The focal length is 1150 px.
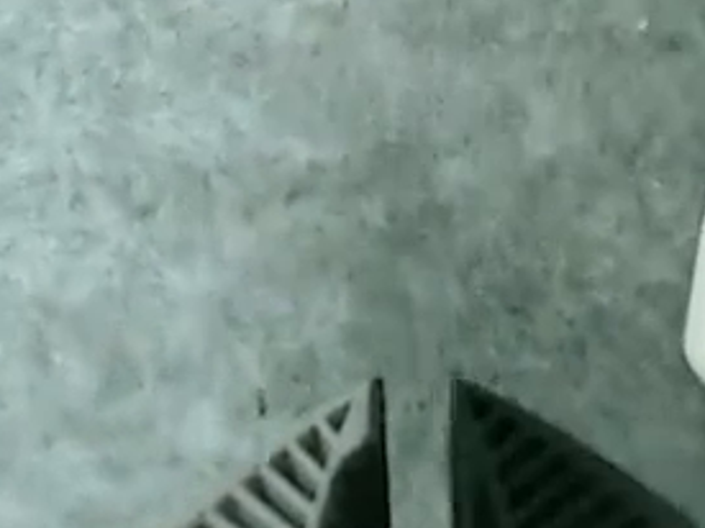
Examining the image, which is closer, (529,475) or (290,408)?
(529,475)

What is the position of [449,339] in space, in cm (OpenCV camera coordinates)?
(1.2, 1.0, 14.7)

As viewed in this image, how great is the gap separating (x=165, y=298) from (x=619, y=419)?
0.195 ft

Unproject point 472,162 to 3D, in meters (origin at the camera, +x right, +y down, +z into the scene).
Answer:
(0.015, -0.013, 0.147)

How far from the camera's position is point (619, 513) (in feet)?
0.31

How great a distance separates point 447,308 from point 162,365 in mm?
36

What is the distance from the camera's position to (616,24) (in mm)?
145

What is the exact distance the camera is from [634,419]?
0.14 metres

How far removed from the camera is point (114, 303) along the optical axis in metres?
0.15

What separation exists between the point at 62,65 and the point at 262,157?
27mm

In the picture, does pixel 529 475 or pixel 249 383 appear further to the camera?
pixel 249 383

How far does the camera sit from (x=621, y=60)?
145 mm

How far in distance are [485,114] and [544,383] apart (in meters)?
0.04

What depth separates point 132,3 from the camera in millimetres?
151

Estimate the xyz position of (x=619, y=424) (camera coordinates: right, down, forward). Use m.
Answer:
(0.034, 0.021, 0.145)

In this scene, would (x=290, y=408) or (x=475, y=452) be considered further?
(x=290, y=408)

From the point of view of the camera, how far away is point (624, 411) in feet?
0.48

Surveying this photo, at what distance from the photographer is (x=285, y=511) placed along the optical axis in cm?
10.5

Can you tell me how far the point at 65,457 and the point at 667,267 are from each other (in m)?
0.08

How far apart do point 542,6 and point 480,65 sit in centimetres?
1.1

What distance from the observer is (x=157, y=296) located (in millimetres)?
151
